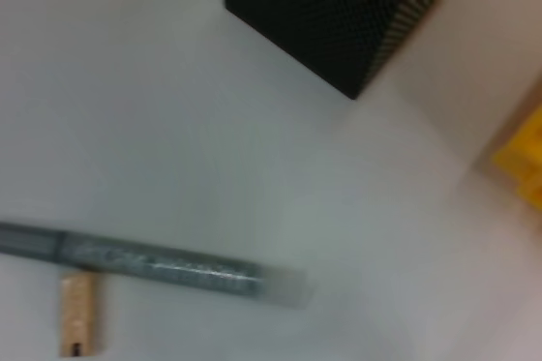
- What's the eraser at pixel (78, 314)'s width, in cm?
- 1.2 cm.
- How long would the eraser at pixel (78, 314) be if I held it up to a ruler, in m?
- 0.031 m.
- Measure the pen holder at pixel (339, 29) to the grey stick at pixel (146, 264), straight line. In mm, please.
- 113 mm.
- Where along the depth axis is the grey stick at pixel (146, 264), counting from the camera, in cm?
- 23.1 cm.
